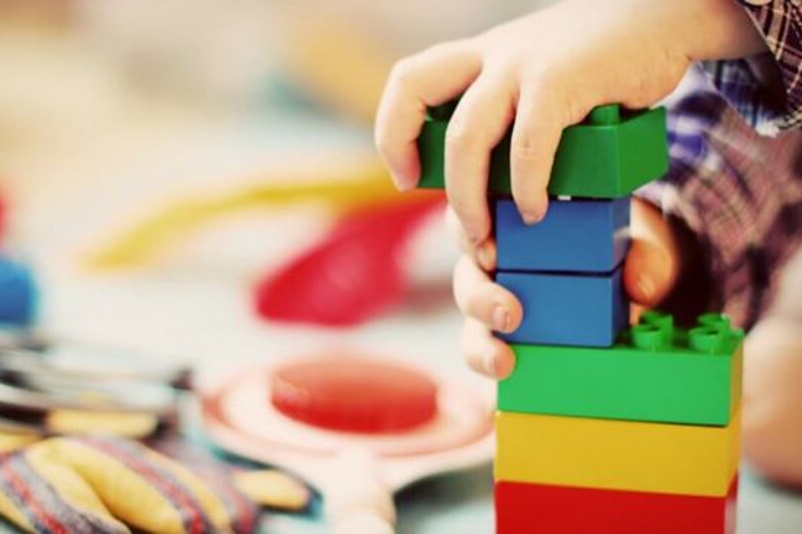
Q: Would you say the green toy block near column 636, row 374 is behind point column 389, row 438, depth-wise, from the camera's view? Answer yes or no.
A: no
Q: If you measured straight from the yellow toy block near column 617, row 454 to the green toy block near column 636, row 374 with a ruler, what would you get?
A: That's roughly 2.3 cm.
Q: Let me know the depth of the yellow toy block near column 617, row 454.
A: I'd say 51.6 cm.
